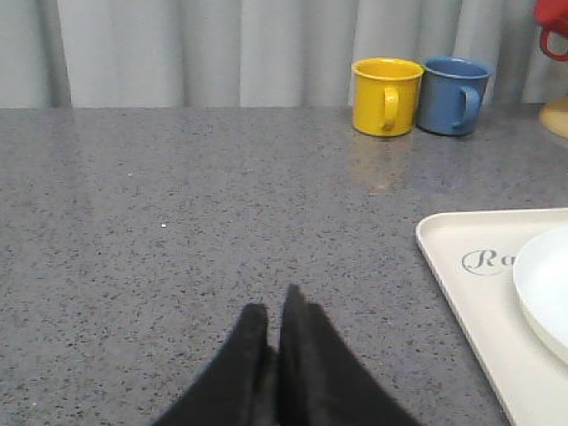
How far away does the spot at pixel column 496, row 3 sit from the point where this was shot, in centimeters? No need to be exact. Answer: 70
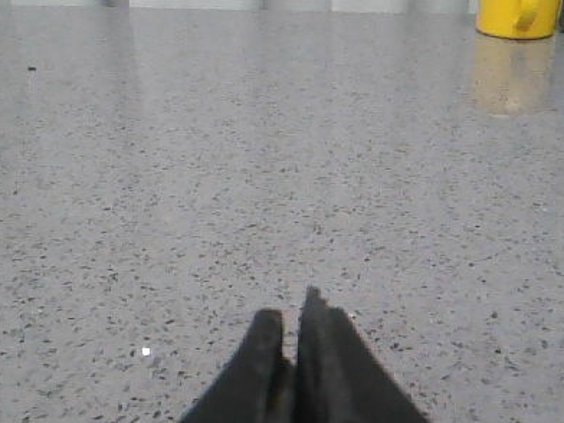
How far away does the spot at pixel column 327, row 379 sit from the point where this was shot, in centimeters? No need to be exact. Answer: 9
